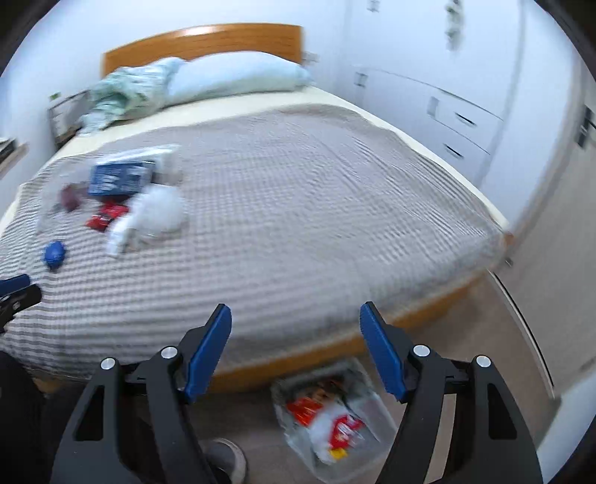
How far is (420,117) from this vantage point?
3.501ft

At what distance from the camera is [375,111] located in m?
1.43

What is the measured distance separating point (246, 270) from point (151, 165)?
27.1 cm

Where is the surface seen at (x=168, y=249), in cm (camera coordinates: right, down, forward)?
(-16.8, 0.3, 26.9)

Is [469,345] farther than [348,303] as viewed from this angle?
Yes

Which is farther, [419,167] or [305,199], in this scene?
[419,167]

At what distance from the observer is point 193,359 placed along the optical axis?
69 millimetres

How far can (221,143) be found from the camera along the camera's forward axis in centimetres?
53.6

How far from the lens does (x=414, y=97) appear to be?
1047 millimetres

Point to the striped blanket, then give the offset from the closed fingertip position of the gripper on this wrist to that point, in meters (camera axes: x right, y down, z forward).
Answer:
[298,223], offset (0.001, -0.071, 0.199)

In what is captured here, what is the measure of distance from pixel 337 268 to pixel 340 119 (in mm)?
676

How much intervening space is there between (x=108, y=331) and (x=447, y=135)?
4.754ft

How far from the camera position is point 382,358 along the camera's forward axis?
0.08 m

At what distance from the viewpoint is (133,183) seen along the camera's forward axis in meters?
0.30

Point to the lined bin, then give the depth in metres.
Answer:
(335,417), 0.446 metres

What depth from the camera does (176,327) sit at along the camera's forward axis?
8.36 inches

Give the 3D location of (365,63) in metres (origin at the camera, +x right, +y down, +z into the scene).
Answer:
(0.547, -1.471, 1.332)

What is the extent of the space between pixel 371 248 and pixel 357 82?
1885 millimetres
